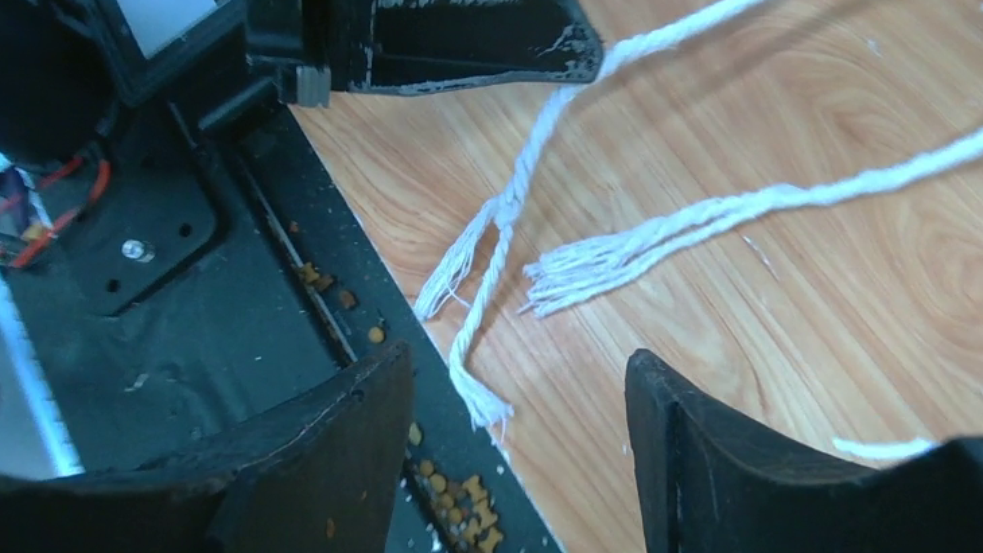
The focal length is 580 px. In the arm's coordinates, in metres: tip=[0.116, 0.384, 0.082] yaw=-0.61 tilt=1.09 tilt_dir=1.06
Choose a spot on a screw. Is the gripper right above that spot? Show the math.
Screw: pixel (136, 249)
Where the gripper would land: (561, 370)
Error right in the image ≈ -0.182 m
Error up in the image ≈ 0.055 m
Image right, in the arm's axes = (cos(yaw), sin(yaw)) = (cos(-0.61), sin(-0.61)) = (0.820, -0.573)
Image up, in the arm's axes = (-sin(yaw), cos(yaw)) = (0.573, 0.820)
Move = error right × image right + error up × image up = -0.182 × (0.820, -0.573) + 0.055 × (0.573, 0.820) = (-0.118, 0.149) m
New position = tip + move = (0.116, 0.384) + (-0.118, 0.149) = (-0.002, 0.533) m
Length of the move = √((-0.118)² + 0.149²) = 0.190 m
Lined up (within 0.02 m)? 0.190 ≥ 0.02, so no
